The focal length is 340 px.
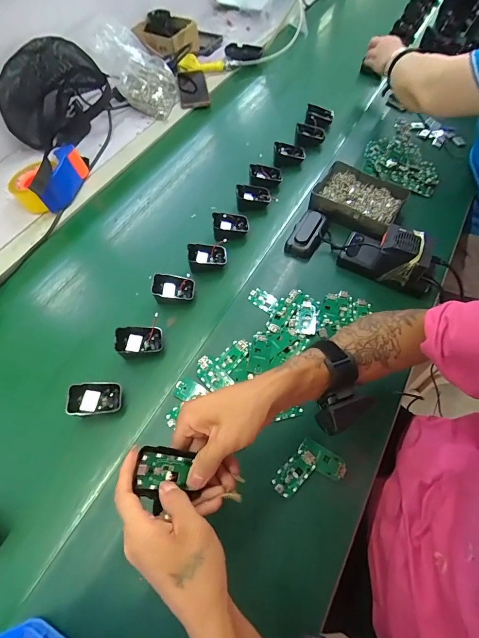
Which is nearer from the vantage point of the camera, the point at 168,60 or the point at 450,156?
the point at 450,156

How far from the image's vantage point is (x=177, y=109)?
2.930ft

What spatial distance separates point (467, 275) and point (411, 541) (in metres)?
0.616

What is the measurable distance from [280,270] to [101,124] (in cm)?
63.7

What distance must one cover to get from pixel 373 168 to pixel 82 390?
0.713 meters

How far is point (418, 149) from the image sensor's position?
2.536 feet

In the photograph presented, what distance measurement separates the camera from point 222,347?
0.522 metres

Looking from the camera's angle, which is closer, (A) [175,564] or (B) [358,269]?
(A) [175,564]

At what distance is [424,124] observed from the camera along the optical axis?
2.695ft

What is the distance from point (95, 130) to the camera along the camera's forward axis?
84.9 cm

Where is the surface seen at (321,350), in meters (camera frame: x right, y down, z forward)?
(0.092, 0.036, 0.380)

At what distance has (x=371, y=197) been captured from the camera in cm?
66.3

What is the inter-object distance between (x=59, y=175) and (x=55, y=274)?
0.220 metres

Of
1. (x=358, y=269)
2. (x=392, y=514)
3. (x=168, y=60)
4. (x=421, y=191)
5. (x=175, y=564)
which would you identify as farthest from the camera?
(x=168, y=60)

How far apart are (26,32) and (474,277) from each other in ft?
6.021

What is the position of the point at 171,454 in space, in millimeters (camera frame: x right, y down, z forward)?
(-67, 133, 334)

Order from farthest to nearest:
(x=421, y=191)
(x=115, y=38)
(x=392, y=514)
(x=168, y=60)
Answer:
1. (x=168, y=60)
2. (x=115, y=38)
3. (x=421, y=191)
4. (x=392, y=514)

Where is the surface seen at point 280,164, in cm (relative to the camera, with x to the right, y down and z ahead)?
(9.0, -34.2, 75.1)

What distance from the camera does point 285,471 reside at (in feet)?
1.454

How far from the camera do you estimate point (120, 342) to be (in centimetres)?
51.0

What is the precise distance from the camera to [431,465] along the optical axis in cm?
50.2

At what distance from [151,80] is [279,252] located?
58.9 cm

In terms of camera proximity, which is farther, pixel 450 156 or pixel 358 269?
pixel 450 156
